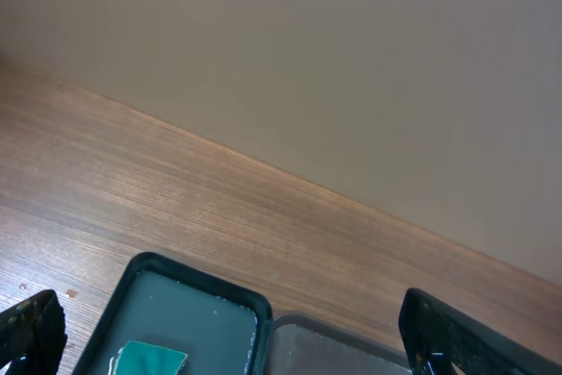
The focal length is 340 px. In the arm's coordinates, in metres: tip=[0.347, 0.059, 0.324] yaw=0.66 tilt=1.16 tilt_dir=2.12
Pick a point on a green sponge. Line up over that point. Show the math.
Green sponge: at (145, 358)
Where the gripper would land: below the picture
Error right in the picture: about -0.011 m
Error up in the picture: about 0.051 m
Picture right, in the arm's axes = (cos(yaw), sin(yaw)) = (cos(0.66), sin(0.66)) = (0.790, 0.613)
Picture up, in the arm's axes = (-sin(yaw), cos(yaw)) = (-0.613, 0.790)
Move = error right * picture right + error up * picture up = -0.011 * (0.790, 0.613) + 0.051 * (-0.613, 0.790) = (-0.040, 0.034) m
New position = tip + move = (0.347, 0.059) + (-0.040, 0.034) = (0.307, 0.093) m
Length of the move = sqrt((-0.040)^2 + 0.034^2) = 0.052 m
Lined up before moving (within 0.02 m)? 0.052 >= 0.02, so no
